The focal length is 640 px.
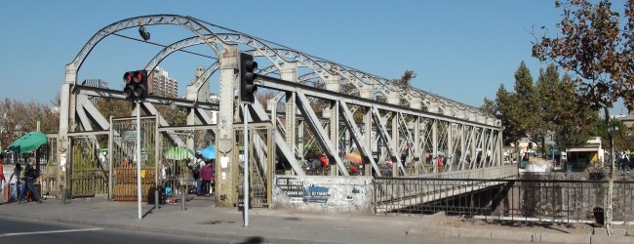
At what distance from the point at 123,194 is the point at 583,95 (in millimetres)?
15111

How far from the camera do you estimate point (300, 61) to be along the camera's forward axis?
75.0 ft

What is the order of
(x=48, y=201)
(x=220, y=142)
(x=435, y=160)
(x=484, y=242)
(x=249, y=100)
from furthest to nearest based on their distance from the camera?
(x=435, y=160) > (x=48, y=201) > (x=220, y=142) > (x=249, y=100) > (x=484, y=242)

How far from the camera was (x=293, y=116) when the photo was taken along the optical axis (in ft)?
68.0

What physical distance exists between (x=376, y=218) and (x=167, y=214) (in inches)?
229

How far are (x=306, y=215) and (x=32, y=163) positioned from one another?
11.9 meters

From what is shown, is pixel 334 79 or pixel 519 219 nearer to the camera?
pixel 519 219

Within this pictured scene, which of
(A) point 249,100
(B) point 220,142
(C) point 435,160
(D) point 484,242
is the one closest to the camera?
(D) point 484,242

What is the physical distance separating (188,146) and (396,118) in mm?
9626

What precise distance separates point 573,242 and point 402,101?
87.2ft

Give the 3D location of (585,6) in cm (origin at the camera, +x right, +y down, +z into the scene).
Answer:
(522, -225, 1253)

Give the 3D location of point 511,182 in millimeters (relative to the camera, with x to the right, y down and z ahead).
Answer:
(4776, 1472, 15828)

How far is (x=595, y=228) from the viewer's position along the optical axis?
13.4 meters

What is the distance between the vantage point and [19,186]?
2256cm

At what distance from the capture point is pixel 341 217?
16.5 meters

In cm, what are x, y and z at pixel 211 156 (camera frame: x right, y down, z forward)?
(-440, 144, 2680)

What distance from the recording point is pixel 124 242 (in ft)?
41.9

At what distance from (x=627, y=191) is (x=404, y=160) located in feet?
59.6

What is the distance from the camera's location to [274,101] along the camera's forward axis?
26141mm

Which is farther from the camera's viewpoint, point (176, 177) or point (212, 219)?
point (176, 177)

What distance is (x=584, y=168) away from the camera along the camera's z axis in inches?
2174

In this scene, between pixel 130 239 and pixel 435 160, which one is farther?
pixel 435 160

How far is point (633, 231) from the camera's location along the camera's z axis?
12.8 m
